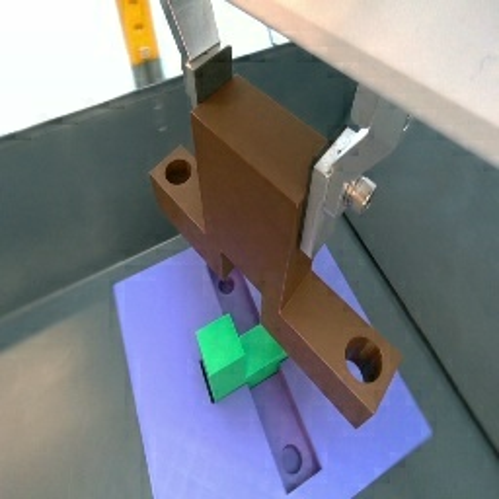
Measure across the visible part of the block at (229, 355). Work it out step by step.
True size ≈ 3.2 cm
Endpoints: (203, 362), (244, 352)
Size in the image = √((244 − 203)² + (362 − 352)²) = 42 px
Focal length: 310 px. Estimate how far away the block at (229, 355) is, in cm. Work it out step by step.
Distance from the camera = focal length × true size / size in the image = 310 × 3.2 / 42 = 23.6 cm
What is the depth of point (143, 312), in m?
0.31
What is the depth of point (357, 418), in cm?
15.8
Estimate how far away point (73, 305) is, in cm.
37.0
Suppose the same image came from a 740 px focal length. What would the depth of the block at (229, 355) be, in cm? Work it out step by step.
Distance from the camera = focal length × true size / size in the image = 740 × 3.2 / 42 = 56.4 cm
